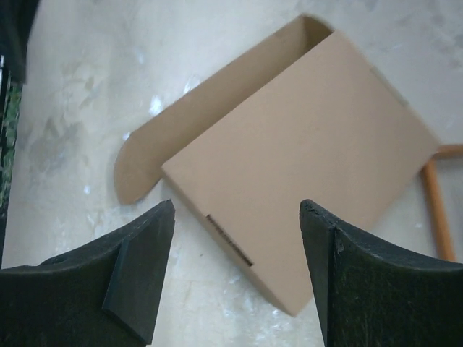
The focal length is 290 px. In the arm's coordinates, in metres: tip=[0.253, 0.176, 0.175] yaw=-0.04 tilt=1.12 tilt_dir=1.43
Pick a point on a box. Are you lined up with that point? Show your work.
Box: pixel (327, 135)
Where the gripper would land, going straight down: (210, 220)
Gap right in the picture: about 0.120 m
Gap up in the picture: about 0.089 m
Picture right, in the arm's axes = (cos(yaw), sin(yaw)) = (cos(-0.04), sin(-0.04)) = (0.999, -0.040)
Picture up, in the arm's axes = (-sin(yaw), cos(yaw)) = (0.040, 0.999)
Move = gap right * picture right + gap up * picture up = 0.120 * (0.999, -0.040) + 0.089 * (0.040, 0.999) = (0.123, 0.084) m
New position = tip + move = (0.253, 0.176) + (0.123, 0.084) = (0.376, 0.260) m
Length of the move = sqrt(0.123^2 + 0.084^2) = 0.149 m
Lined up (within 0.02 m)? 0.149 >= 0.02, so no
